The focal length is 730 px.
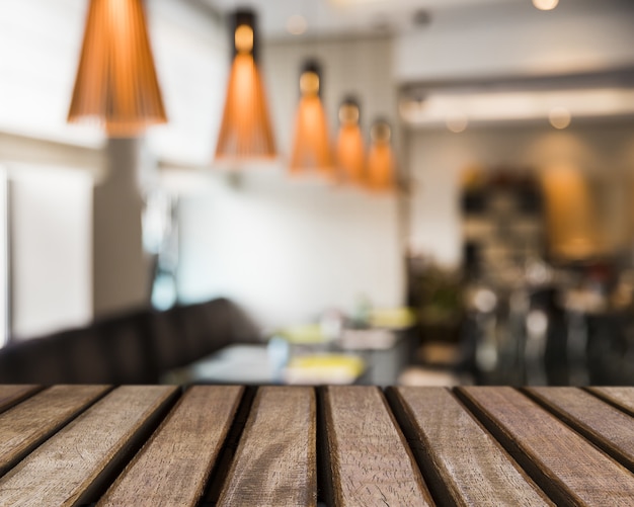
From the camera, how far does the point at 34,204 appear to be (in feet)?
13.7

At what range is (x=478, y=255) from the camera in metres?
11.8

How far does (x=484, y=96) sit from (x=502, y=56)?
13.7 feet

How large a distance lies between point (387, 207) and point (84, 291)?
9.51 feet

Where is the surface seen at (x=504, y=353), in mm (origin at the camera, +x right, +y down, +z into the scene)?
(2230, 1190, 8688)

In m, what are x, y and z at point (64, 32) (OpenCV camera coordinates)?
(-1.40, -1.22, 4.05)

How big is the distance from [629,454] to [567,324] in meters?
9.22

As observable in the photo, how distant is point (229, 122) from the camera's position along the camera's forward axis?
8.66ft

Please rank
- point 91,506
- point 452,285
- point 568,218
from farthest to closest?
point 568,218 > point 452,285 > point 91,506

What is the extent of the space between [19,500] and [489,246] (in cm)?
1143

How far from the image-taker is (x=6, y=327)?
151 inches

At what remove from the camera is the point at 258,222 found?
661cm

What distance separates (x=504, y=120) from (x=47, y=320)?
8.53m

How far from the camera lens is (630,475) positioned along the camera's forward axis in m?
0.95

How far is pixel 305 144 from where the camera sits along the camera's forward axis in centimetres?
357

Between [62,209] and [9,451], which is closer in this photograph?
[9,451]

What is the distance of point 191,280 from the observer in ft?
21.9

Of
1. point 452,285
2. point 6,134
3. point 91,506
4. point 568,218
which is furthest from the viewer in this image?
point 568,218

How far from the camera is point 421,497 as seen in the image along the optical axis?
86 centimetres

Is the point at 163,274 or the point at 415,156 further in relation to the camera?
the point at 415,156

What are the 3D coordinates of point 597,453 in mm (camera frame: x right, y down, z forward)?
(397, 284, 1038)

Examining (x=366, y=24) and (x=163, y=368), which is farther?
(x=366, y=24)

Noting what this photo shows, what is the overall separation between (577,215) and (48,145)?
9381mm
